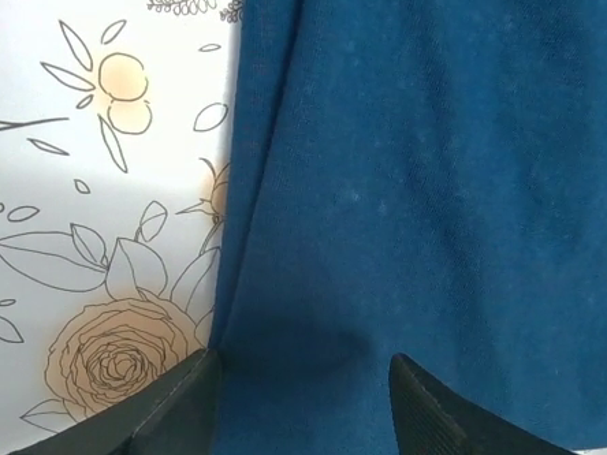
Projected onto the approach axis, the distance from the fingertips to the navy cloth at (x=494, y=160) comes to 1.8 in.
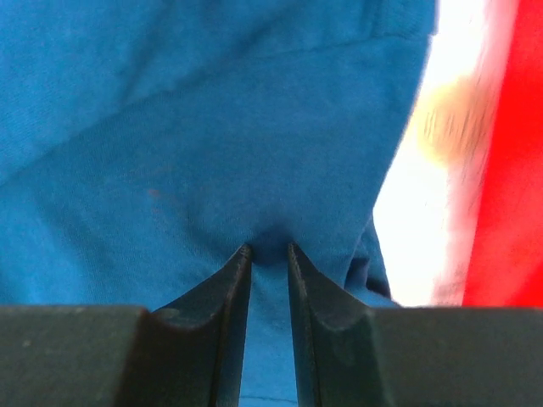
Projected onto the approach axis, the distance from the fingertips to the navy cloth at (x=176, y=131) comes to 0.8 in.
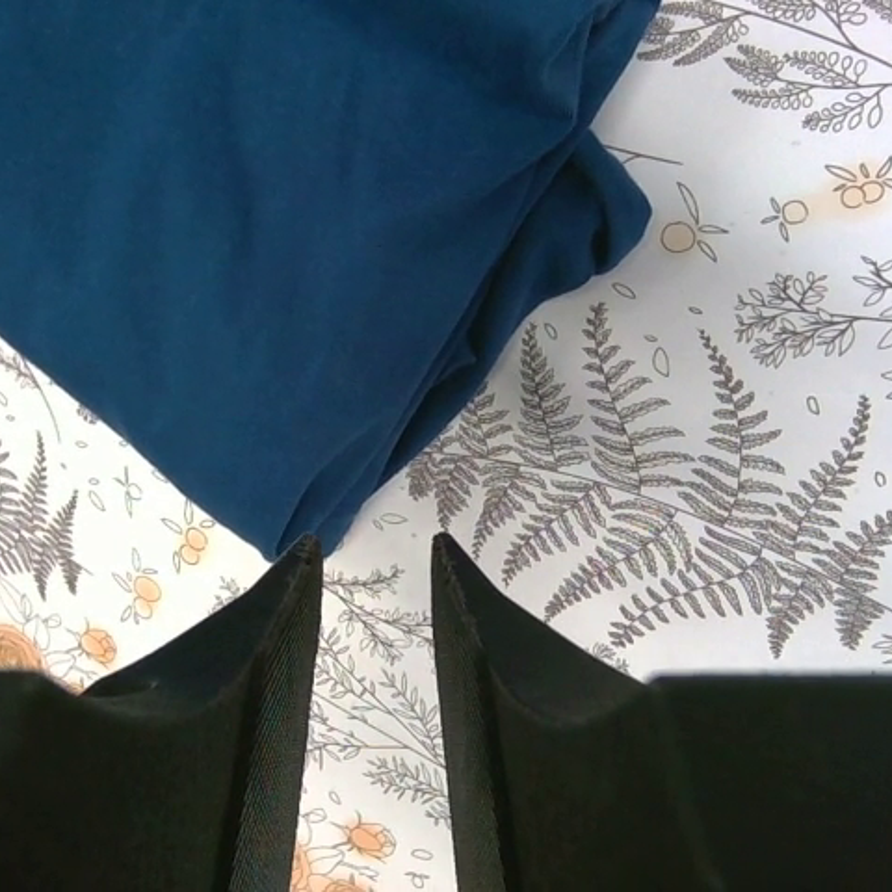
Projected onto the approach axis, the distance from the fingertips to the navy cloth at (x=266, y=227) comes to 4.2 in.
